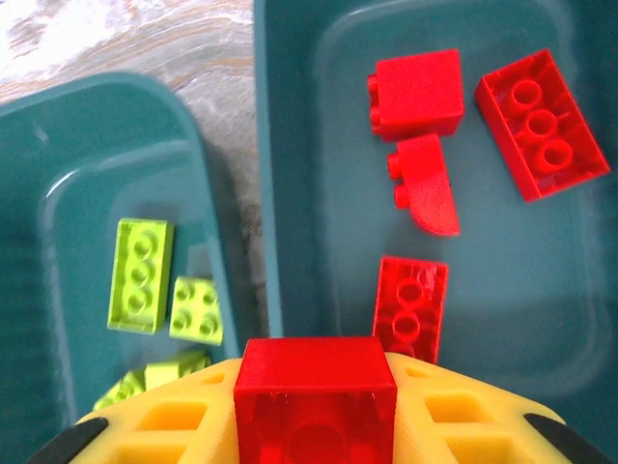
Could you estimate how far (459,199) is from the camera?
0.198m

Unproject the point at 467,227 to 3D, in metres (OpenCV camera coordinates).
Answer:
(0.082, -0.003, 0.197)

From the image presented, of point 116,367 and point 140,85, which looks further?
point 116,367

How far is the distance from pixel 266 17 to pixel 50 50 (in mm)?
201

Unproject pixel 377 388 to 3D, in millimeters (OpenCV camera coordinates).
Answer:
(12, 28, 68)

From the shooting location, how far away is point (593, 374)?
0.581ft

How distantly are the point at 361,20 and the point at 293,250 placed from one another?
138mm

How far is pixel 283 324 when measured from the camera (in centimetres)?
15.2

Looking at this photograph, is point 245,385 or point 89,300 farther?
point 89,300

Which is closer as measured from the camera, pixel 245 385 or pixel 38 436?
pixel 245 385

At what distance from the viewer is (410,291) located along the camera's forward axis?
181 millimetres

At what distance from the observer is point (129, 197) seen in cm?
24.1

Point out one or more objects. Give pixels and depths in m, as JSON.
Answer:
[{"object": "lime bin", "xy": [58, 241], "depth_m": 0.250}, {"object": "red brick", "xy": [315, 383], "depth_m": 0.070}]

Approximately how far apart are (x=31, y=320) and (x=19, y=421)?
0.058 metres

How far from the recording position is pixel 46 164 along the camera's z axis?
23.3cm

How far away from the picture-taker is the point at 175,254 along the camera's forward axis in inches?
9.12

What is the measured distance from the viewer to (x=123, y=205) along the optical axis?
0.242 m

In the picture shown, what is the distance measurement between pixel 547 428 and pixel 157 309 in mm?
204
